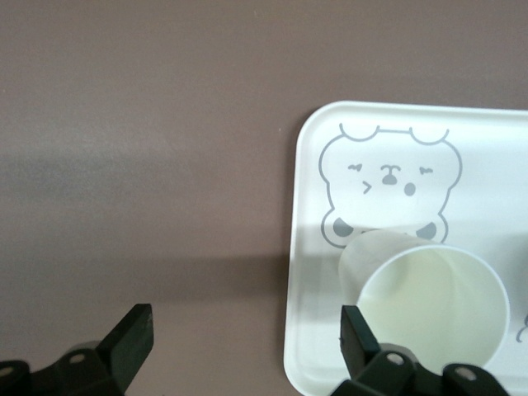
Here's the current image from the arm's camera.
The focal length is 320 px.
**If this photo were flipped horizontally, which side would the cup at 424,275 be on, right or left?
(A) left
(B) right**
(A)

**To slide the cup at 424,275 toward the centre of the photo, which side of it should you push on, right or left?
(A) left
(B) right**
(B)

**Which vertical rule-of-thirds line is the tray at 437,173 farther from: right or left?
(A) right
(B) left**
(B)

